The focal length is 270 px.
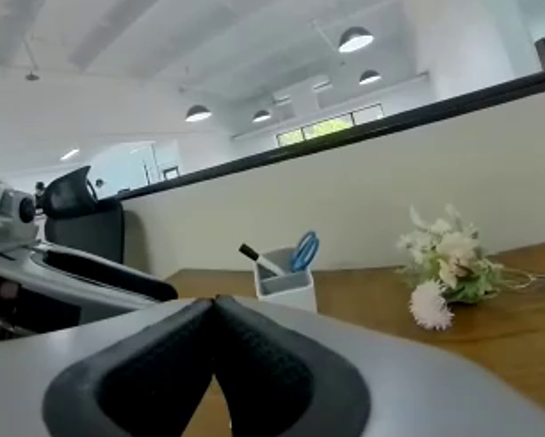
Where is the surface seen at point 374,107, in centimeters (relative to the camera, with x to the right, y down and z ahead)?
(225.0, -224.7, 534.9)

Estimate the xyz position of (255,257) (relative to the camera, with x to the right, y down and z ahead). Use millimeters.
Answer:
(-31, 74, 514)

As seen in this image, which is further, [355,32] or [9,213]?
[355,32]

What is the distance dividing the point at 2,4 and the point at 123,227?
3.564 meters

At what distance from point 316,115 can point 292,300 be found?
18.681 feet

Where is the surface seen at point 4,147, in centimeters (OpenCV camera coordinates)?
(-441.2, -98.6, 298.4)

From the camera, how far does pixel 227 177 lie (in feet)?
2.245

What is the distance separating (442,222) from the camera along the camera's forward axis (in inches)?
15.81

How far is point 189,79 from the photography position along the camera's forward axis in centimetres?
487.1

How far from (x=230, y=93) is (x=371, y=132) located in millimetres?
5764

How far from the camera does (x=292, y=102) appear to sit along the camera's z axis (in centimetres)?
558.8

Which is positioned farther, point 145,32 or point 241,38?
point 241,38

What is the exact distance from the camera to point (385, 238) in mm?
548

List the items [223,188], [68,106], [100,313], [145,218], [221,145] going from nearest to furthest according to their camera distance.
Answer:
[100,313]
[223,188]
[145,218]
[68,106]
[221,145]

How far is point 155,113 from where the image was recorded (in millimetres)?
4926

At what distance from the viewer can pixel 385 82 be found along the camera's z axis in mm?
5093

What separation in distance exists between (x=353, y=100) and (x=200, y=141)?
3464mm

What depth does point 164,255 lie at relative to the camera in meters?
0.845

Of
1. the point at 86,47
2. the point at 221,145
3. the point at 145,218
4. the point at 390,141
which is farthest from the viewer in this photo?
the point at 221,145

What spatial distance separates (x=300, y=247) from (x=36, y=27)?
422.7cm

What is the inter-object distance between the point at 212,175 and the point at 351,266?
41.6 cm

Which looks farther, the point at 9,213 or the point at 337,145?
the point at 337,145

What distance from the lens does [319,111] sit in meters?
5.523
